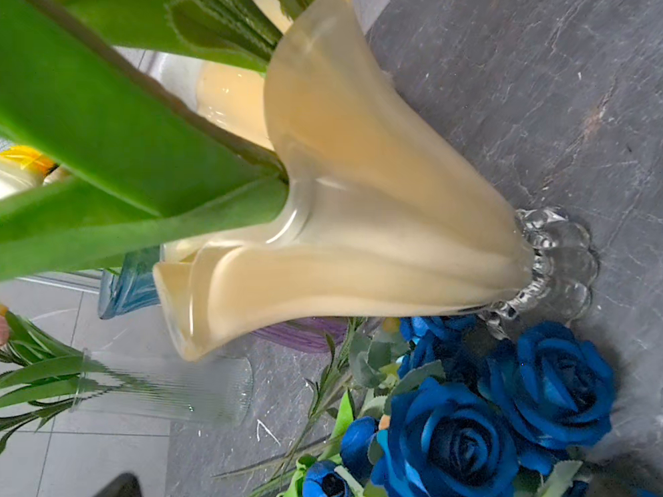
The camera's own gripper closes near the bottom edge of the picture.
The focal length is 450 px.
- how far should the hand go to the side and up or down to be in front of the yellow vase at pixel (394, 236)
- 0.7 cm right, then 1.1 cm up
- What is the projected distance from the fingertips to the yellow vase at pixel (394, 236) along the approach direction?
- ~9.3 cm
